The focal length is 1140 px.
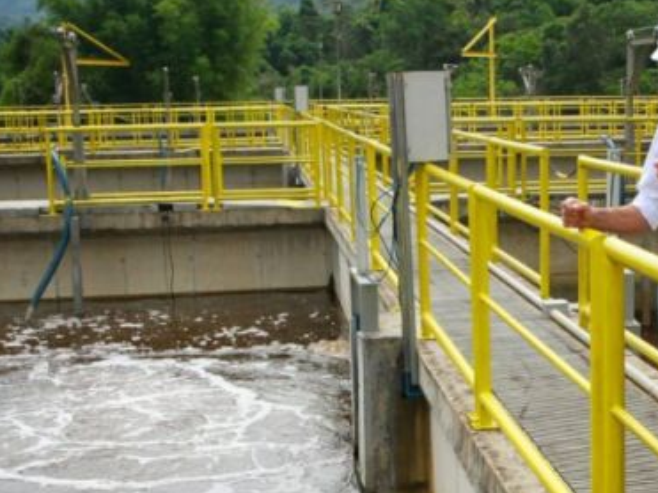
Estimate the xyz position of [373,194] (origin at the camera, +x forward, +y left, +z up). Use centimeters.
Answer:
(768, -30, 35)

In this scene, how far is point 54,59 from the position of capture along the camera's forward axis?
189 ft

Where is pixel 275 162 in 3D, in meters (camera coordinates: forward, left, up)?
(17.30, 0.76, 1.24)

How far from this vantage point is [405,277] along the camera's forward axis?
618 cm

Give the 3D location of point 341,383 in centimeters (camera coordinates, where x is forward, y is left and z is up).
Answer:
(997, -11, -120)

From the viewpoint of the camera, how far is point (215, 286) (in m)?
13.7

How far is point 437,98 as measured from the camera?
609cm

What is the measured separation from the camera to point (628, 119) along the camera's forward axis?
12.4 meters

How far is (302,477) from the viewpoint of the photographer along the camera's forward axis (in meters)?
7.57

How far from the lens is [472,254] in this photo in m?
4.83

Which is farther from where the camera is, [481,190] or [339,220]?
[339,220]

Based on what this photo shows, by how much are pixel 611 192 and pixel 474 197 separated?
4769 millimetres

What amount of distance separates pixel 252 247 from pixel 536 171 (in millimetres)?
7135

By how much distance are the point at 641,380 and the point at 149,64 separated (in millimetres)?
54354

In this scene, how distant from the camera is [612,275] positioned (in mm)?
2868

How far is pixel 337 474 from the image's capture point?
7.57 m

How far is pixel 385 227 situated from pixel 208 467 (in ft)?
9.92

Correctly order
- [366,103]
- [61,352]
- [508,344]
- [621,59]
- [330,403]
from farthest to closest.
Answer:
[621,59]
[366,103]
[61,352]
[330,403]
[508,344]

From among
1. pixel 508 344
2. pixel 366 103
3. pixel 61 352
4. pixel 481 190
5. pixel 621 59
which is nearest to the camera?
pixel 481 190

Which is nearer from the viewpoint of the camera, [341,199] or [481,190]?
[481,190]

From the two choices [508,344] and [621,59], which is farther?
[621,59]

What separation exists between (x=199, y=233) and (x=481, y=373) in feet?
29.8

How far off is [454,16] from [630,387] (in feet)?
240
